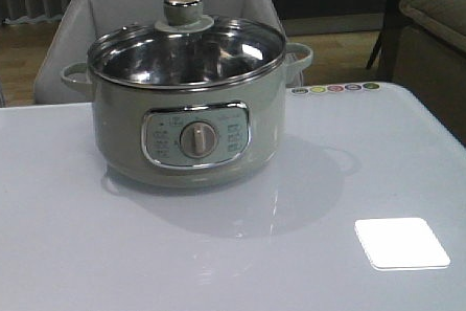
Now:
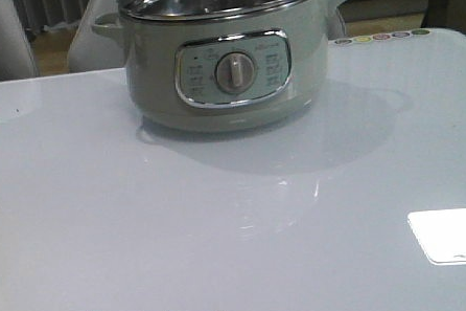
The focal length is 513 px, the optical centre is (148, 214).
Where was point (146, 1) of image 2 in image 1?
[114, 52]
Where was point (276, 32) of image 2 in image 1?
[237, 105]
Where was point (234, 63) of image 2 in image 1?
[198, 131]
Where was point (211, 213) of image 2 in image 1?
[173, 278]
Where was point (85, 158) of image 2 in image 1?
[51, 207]
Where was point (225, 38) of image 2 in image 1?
[190, 108]
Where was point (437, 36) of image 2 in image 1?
[385, 91]
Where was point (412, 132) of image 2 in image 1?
[358, 198]
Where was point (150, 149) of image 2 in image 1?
[116, 201]
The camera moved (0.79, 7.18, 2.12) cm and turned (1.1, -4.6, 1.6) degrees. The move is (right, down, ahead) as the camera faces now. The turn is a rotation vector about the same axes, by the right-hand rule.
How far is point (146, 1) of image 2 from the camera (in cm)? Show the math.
Same point in image 1: (114, 52)
Lens distortion: small
With the camera's turn undone = (114, 52) rotated by (-1.1, 4.6, -1.6) degrees = (151, 64)
Parallax in y = 64 − 1 = 63 px
Pixels from centre = 64 − 214 = -150 px
Depth = (focal length × move down − pixels from centre × move ahead) / parallax = (513 × 7.18 − (-150) × 2.12) / 63 = (3683.34 − (-318)) / 63 = 4001.34 / 63 = 63.5 cm
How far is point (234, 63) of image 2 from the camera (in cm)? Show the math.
Same point in image 1: (198, 131)
Lens distortion: small
With the camera's turn undone = (198, 131) rotated by (-1.1, 4.6, -1.6) degrees = (238, 138)
Parallax in y = 138 − 63 = 75 px
Pixels from centre = 138 − 214 = -76 px
Depth = (focal length × move down − pixels from centre × move ahead) / parallax = (513 × 7.18 − (-76) × 2.12) / 75 = (3683.34 − (-161.12)) / 75 = 3844.46 / 75 = 51.3 cm
